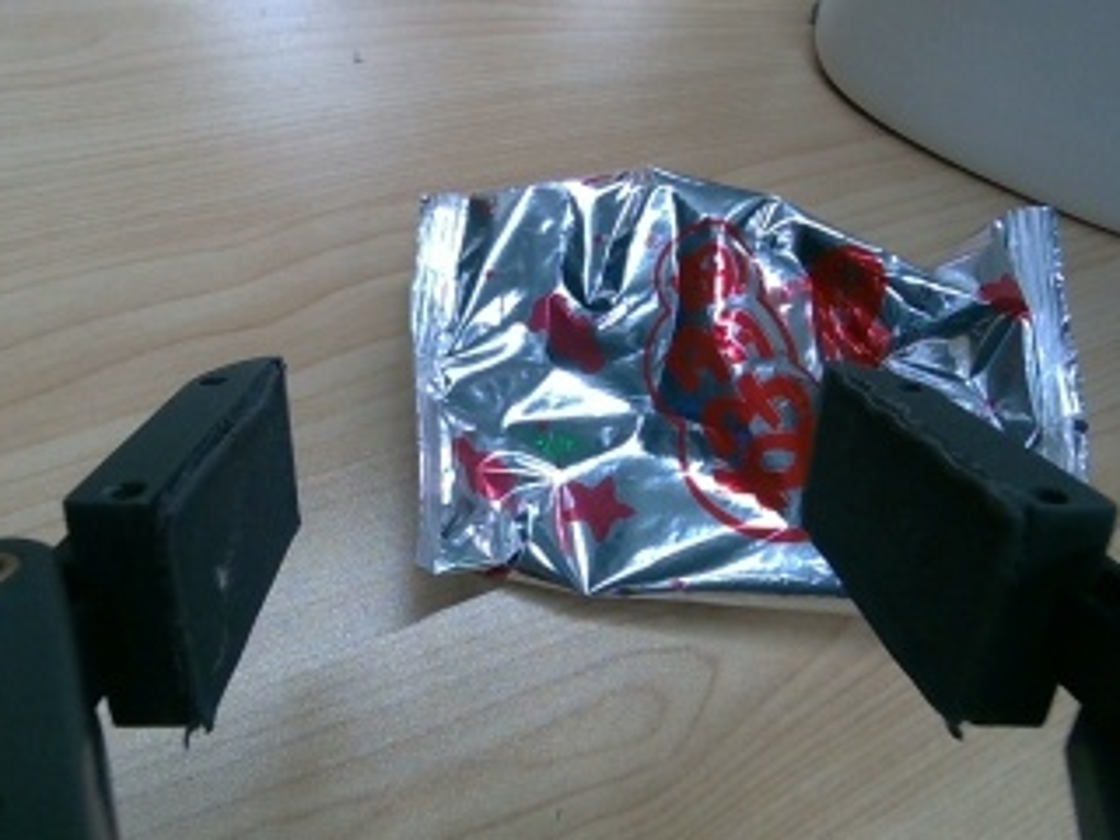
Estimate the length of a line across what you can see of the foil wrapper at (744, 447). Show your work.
Actual size ≈ 9.1 cm
Edge pixels: (735, 598), (760, 193)
Size in the image = √((760 - 735)² + (598 - 193)²) = 406 px
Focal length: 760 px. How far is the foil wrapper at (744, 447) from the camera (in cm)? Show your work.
Distance = focal length · actual size / size in the image = 760 · 9.1 / 406 = 17.0 cm
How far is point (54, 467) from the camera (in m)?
0.155
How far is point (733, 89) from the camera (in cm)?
26.9
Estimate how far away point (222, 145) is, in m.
0.214
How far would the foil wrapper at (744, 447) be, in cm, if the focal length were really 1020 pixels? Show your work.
Distance = focal length · actual size / size in the image = 1020 · 9.1 / 406 = 22.9 cm
